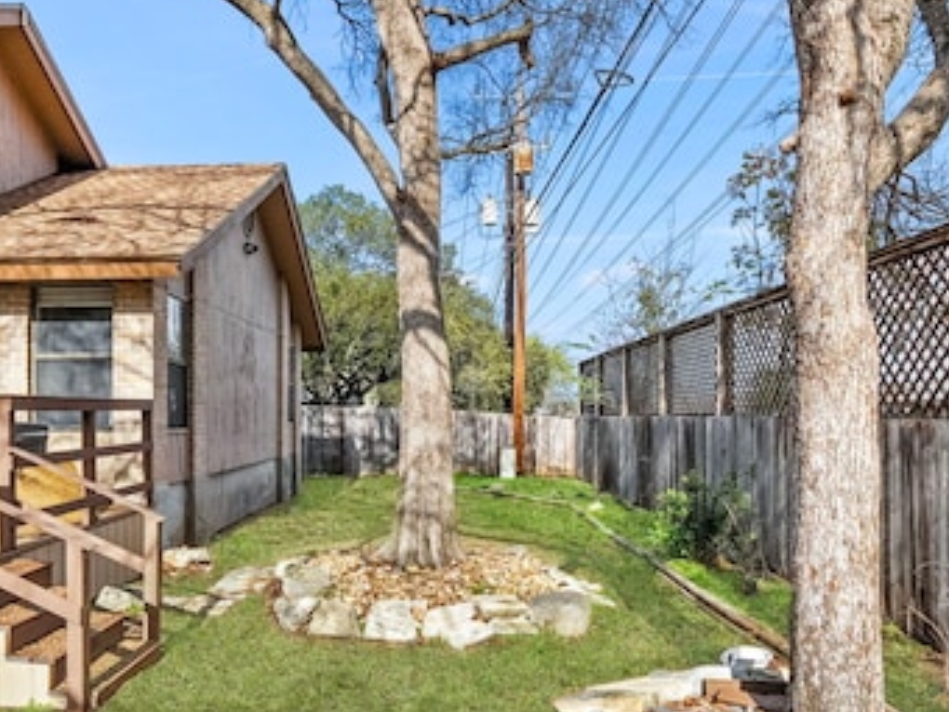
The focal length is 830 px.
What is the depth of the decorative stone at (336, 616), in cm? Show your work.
Edges: (307, 625), (360, 625)
Physical size ≈ 36.6 cm
Size in the image = 360 - 307 = 53 px
Distance = focal length * physical size / size in the image = 830 * 36.6 / 53 = 573.2 cm
